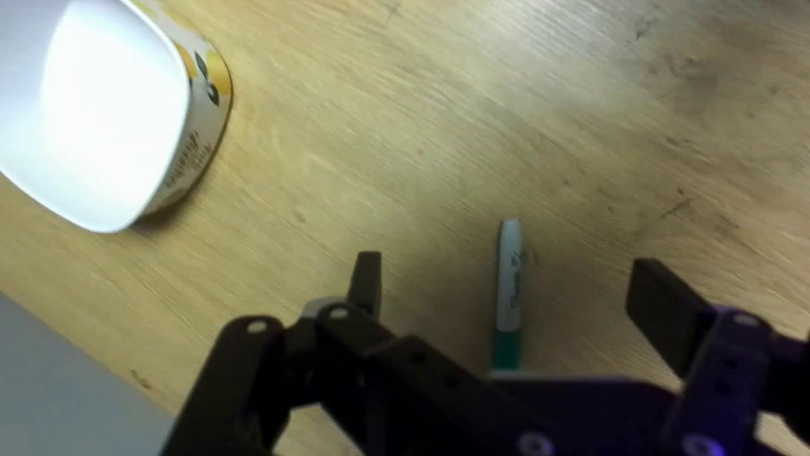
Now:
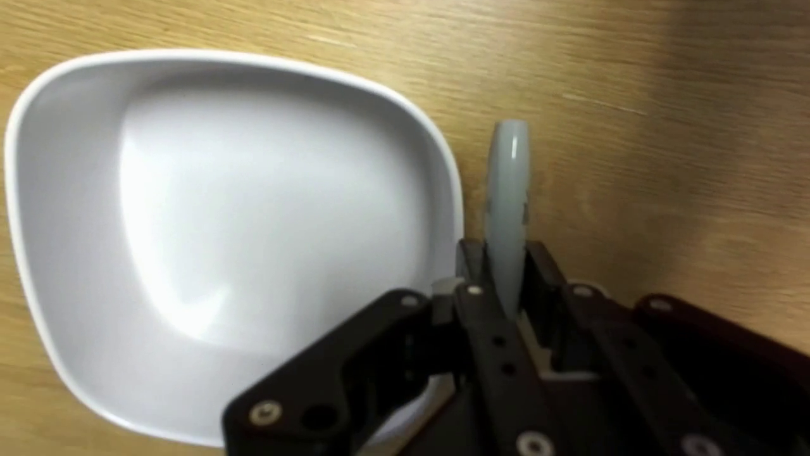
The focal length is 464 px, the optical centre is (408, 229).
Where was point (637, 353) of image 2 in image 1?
on the gripper
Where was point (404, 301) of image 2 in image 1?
on the gripper
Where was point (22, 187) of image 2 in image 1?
out of view
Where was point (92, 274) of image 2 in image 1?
out of view
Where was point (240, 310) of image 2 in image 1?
[69, 130]
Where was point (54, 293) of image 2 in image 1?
out of view
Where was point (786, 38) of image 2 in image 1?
[404, 81]
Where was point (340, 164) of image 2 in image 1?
[144, 59]
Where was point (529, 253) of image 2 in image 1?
on the gripper
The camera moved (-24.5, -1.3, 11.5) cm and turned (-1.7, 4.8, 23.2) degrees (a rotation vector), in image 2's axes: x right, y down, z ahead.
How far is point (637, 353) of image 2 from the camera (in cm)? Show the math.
Same point in image 1: it moves with the camera, so can't triangulate
Depth ≈ 9.4 cm
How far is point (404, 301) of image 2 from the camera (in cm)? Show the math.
Same point in image 1: it moves with the camera, so can't triangulate
Depth ≈ 11.9 cm
